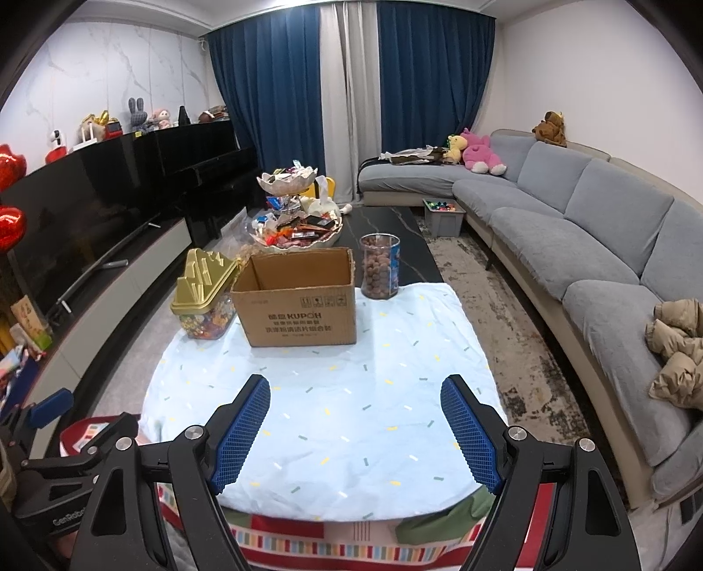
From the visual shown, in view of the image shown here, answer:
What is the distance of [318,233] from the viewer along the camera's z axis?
762 millimetres

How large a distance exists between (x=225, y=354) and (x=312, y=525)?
0.401 meters

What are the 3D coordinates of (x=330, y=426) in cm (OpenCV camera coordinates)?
(-4.2, 20.5, 41.4)

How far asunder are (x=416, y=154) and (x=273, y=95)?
158.6 cm

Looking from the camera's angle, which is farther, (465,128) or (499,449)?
(465,128)

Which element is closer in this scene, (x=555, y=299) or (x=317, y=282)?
(x=317, y=282)

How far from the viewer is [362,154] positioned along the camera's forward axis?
2542 millimetres

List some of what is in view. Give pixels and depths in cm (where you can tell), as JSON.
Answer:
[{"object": "tiered dish", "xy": [295, 220], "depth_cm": 85.0}, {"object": "grey sofa", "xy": [592, 246]}]

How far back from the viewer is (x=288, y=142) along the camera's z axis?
236.9 centimetres

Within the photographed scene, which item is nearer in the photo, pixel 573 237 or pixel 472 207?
pixel 573 237

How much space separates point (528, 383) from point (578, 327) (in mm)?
308

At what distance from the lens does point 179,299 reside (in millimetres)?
535

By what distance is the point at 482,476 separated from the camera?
71mm

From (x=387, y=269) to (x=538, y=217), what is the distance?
105.5 centimetres

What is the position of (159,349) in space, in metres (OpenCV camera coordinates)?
(-1.018, 0.247, 1.125)

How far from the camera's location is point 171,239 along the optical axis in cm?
148.7

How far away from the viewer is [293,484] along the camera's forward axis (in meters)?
0.330

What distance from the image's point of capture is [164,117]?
141.6 cm
